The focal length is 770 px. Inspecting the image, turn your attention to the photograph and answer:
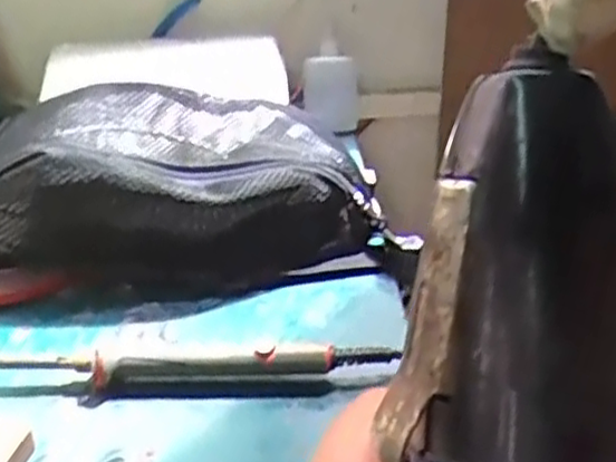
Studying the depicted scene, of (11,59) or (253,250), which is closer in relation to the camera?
(253,250)

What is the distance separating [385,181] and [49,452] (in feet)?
1.474

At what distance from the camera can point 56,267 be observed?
513 millimetres

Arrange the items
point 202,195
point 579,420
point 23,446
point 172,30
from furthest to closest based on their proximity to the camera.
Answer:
point 172,30 > point 202,195 > point 23,446 > point 579,420

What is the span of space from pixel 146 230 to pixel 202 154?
0.070 metres

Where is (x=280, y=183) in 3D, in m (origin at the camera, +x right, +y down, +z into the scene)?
(-0.018, -0.031, 0.498)

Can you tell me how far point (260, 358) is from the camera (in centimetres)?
43.4

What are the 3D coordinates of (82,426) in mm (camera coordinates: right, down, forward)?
(-124, 107, 421)

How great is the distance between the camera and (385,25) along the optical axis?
667mm

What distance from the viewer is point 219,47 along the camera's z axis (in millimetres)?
656

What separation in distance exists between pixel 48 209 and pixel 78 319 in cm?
7.4

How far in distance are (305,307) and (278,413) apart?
91 millimetres

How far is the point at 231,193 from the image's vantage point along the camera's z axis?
0.492 m

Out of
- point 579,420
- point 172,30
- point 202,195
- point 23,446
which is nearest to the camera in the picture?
point 579,420

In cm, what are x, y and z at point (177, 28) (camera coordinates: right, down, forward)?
(-11.1, -17.3, 65.6)

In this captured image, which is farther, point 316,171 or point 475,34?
point 475,34

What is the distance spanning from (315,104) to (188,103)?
0.144 m

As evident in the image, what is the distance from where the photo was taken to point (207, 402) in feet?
1.426

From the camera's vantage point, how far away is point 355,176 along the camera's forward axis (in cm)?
53.2

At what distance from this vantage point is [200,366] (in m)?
0.433

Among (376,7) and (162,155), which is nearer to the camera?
(162,155)

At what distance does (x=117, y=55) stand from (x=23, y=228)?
0.672ft

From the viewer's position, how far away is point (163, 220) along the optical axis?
0.489 meters
